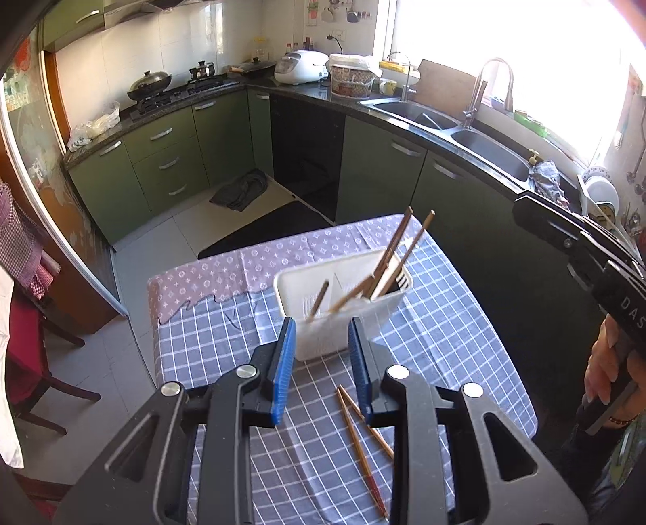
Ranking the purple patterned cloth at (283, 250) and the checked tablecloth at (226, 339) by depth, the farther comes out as the purple patterned cloth.
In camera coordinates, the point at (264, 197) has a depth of 174.0 cm.
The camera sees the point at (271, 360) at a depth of 9.2 cm.
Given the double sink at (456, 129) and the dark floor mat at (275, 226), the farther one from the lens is the dark floor mat.
